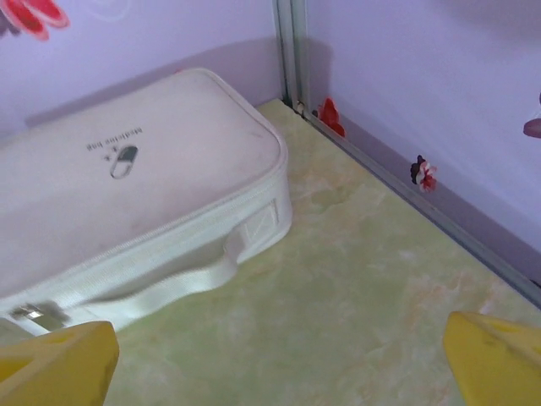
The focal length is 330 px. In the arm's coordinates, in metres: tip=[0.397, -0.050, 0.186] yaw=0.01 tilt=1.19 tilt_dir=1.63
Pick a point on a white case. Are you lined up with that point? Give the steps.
White case: at (139, 198)
Spot straight below the gripper: below the image
Gap right in the image ≈ -0.118 m
Gap up in the image ≈ 0.143 m
Image right, in the arm's axes = (cos(yaw), sin(yaw)) = (cos(0.01), sin(0.01)) = (1.000, 0.010)
Image up, in the arm's axes = (-sin(yaw), cos(yaw)) = (-0.010, 1.000)
Move = gap right × image right + gap up × image up = -0.118 × (1.000, 0.010) + 0.143 × (-0.010, 1.000) = (-0.119, 0.142) m
Goal = tip + move = (0.397, -0.050) + (-0.119, 0.142) = (0.278, 0.092) m
Length of the move = √((-0.119)² + 0.142²) = 0.185 m
Lined up (within 0.02 m)? 0.185 ≥ 0.02, so no
